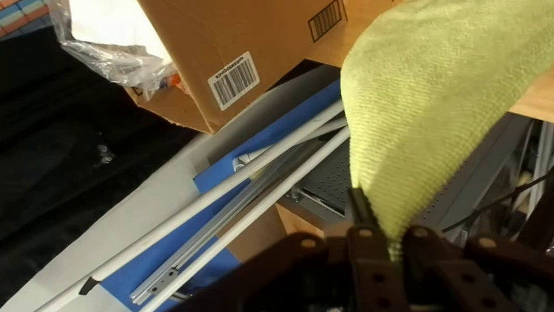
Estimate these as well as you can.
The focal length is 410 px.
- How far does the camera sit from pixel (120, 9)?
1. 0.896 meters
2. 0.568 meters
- 2
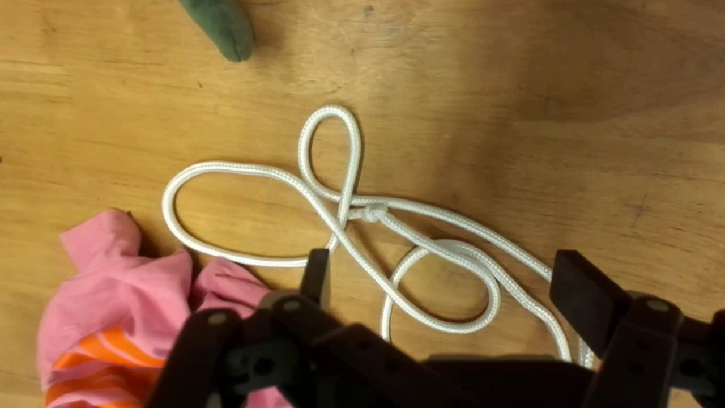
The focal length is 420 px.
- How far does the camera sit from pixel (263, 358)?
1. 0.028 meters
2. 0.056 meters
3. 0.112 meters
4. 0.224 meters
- 3
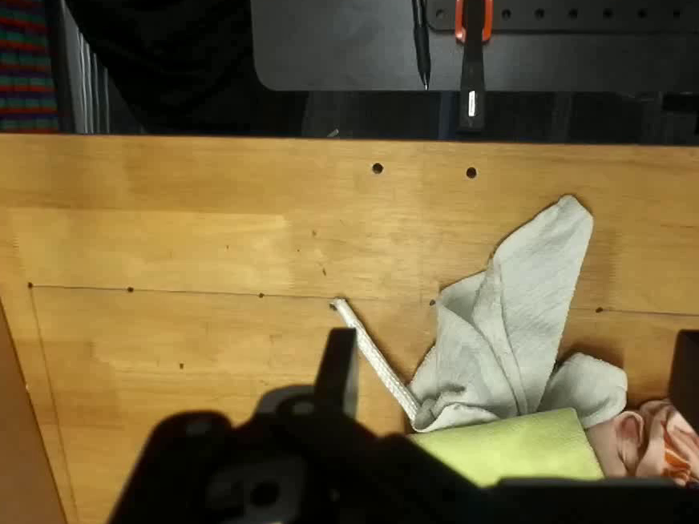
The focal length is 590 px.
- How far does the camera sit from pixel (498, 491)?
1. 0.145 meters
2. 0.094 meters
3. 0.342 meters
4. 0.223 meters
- 2
